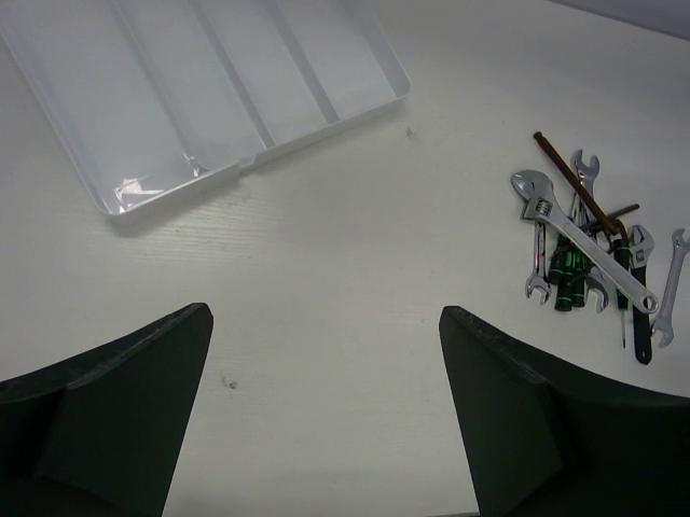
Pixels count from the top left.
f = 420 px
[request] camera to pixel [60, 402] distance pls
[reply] 7.1 cm
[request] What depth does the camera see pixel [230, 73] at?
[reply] 46.1 cm
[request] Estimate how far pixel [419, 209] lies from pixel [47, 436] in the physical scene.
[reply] 46.6 cm
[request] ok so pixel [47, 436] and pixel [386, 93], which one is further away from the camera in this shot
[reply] pixel [386, 93]
